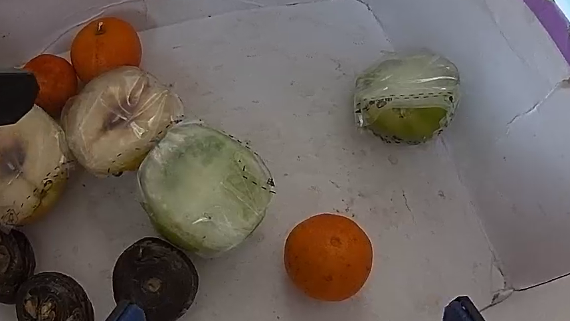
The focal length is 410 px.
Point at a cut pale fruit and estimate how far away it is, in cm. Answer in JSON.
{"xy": [18, 170], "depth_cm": 16.9}
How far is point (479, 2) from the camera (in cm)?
19.4
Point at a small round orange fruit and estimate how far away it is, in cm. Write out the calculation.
Position in the image: (327, 251)
Edge pixels: (284, 257), (372, 257)
Size in the image = 372 − 284 = 88 px
True size ≈ 4.1 cm
Depth = focal length × true size ÷ size in the image = 410 × 4.1 ÷ 88 = 19.1 cm
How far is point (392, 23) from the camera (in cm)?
26.6
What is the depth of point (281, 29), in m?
0.265
